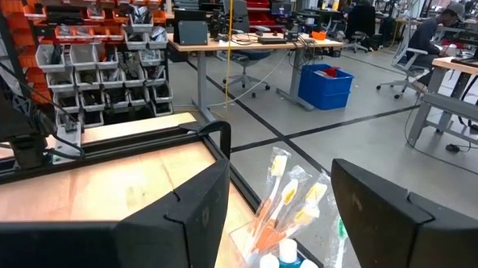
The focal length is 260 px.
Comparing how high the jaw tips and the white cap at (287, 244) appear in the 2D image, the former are higher.
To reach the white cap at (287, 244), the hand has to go right.
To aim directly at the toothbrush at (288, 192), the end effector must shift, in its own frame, down.
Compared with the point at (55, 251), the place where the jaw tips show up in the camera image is higher.
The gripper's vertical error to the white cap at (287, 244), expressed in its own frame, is 20.3 centimetres down.
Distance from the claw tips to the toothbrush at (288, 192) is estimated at 21.0 centimetres.
